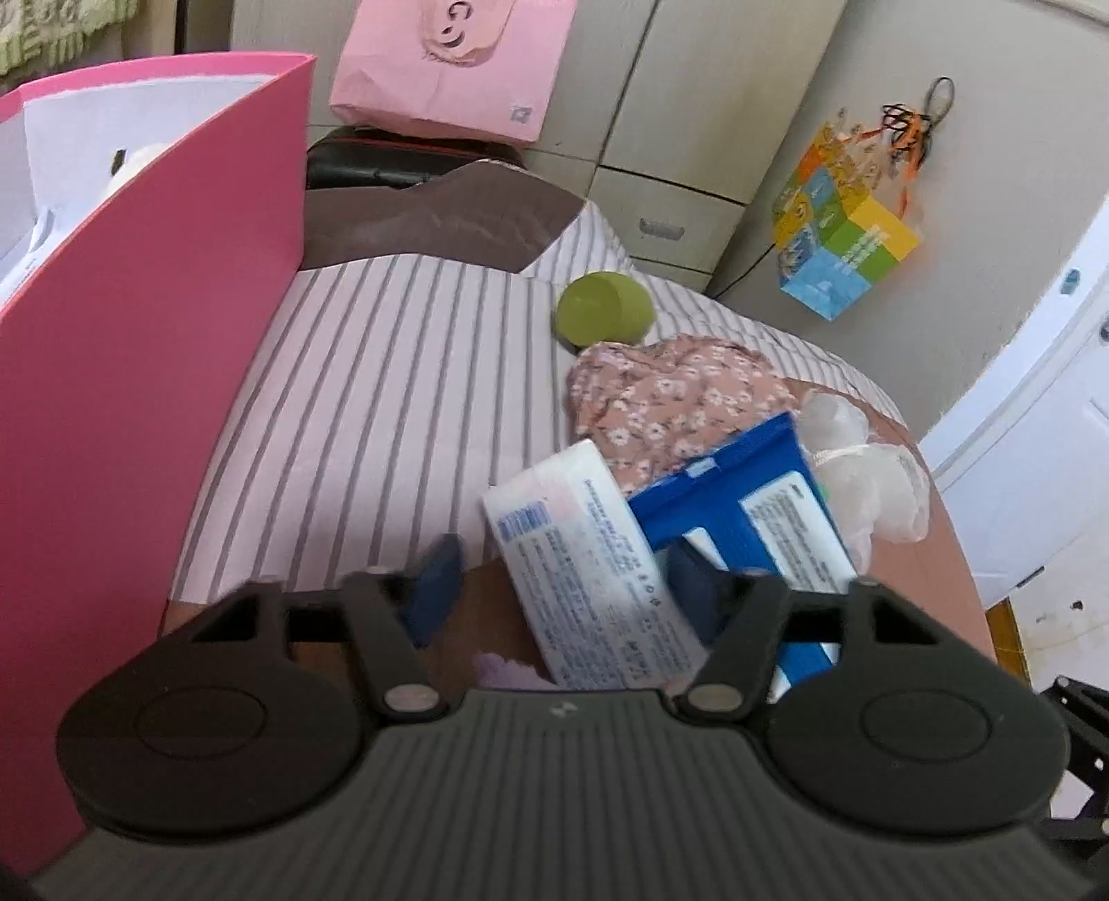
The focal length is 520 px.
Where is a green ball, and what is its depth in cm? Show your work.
Location: (604, 305)
Edges: (553, 312), (654, 305)
Span in pixels = √((654 − 553)² + (312 − 305)²) = 101 px
Real span ≈ 4.7 cm
Distance from the camera = focal length × real span / span in pixels = 520 × 4.7 / 101 = 24.2 cm
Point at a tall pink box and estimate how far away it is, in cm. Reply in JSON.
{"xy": [139, 347], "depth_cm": 9.1}
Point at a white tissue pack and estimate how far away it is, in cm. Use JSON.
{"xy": [583, 555], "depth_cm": 14.2}
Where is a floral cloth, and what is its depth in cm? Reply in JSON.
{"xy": [666, 396], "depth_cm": 17.0}
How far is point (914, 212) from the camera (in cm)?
53.5
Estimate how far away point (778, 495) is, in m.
0.152
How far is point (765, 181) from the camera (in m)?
0.916
